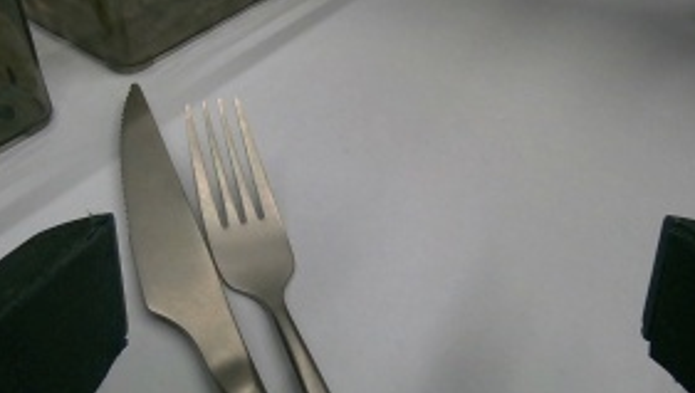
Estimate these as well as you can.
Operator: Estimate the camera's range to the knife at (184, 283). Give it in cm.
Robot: Roughly 15.1 cm
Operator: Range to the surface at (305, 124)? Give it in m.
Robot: Roughly 0.210 m
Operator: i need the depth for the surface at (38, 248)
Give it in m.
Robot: Roughly 0.072 m
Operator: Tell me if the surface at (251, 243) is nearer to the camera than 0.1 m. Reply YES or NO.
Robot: NO
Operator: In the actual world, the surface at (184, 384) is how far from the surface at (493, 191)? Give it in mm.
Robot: Roughly 125 mm
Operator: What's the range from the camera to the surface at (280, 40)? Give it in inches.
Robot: Roughly 9.7 in
